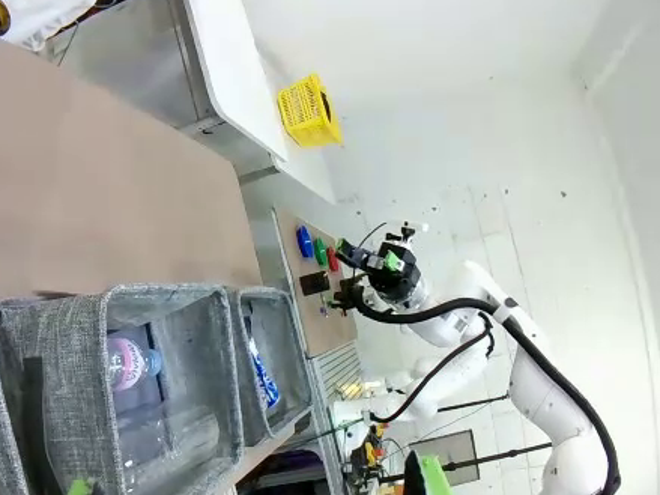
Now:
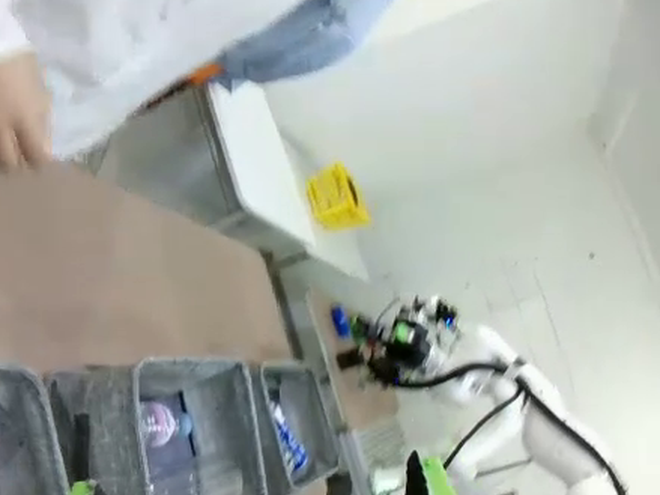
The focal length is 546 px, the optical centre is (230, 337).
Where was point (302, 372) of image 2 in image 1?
[277, 298]
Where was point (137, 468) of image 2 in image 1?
[103, 426]
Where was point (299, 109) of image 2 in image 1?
[275, 20]
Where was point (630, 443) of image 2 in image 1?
[588, 388]
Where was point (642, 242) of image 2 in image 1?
[616, 191]
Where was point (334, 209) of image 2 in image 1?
[306, 124]
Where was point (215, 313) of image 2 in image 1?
[185, 230]
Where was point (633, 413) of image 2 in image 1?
[593, 358]
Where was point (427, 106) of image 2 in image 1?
[409, 28]
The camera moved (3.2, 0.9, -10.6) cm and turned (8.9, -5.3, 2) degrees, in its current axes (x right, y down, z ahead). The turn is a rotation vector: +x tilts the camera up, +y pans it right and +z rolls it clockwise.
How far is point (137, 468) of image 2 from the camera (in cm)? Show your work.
Match in image 1: (103, 426)
Lens distortion: small
With the camera's turn undone = (103, 426) rotated by (-8.9, 5.3, -2) degrees = (156, 517)
Disparity in y = 517 − 468 = 49 px
Pixels from centre = 517 − 337 = 180 px
Depth = (focal length × move down − pixels from centre × move ahead) / disparity = (546 × 0.9 − 180 × (-10.6)) / 49 = (491.4 − (-1908)) / 49 = 2399.4 / 49 = 49.0 cm
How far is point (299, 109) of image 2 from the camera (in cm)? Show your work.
Match in image 1: (275, 20)
Lens distortion: too large to triangulate
Estimated depth ≈ 238.3 cm
